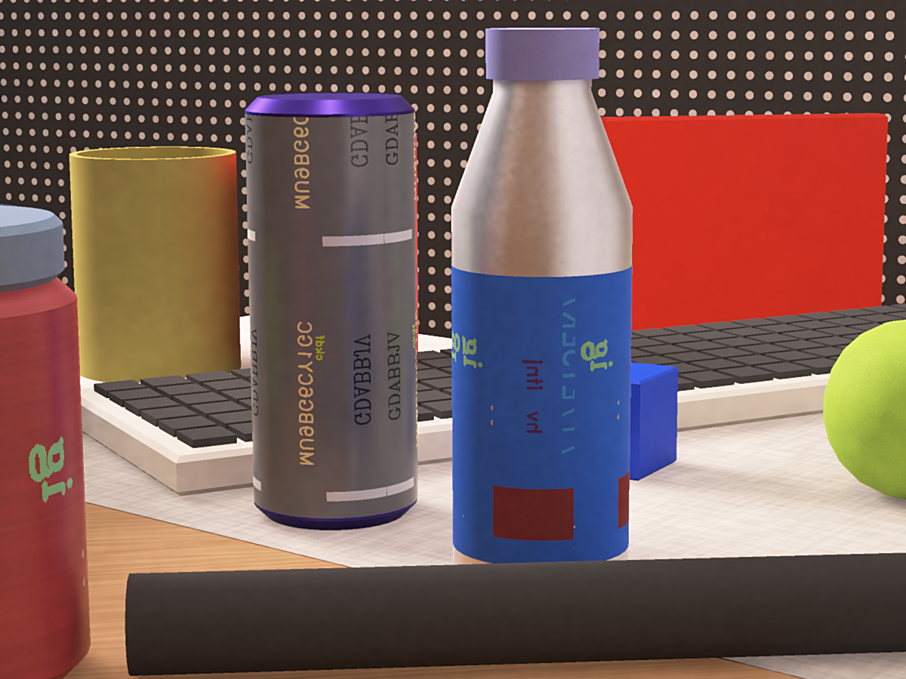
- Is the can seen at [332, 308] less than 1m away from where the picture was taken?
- Yes.
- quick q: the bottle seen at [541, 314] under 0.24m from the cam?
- No.
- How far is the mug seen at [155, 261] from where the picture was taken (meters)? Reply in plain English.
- The mug seen at [155, 261] lies at roughly 0.819m from the camera.
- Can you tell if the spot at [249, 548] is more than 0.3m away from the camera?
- Yes.
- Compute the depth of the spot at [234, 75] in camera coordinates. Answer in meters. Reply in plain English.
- Measured from the camera, the spot at [234, 75] is 4.668m away.
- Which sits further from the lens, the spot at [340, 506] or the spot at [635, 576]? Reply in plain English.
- Out of the spot at [635, 576] and the spot at [340, 506], the one further from the camera is the spot at [340, 506].
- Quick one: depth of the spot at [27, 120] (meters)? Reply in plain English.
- The spot at [27, 120] appears at a camera distance of 4.954m.
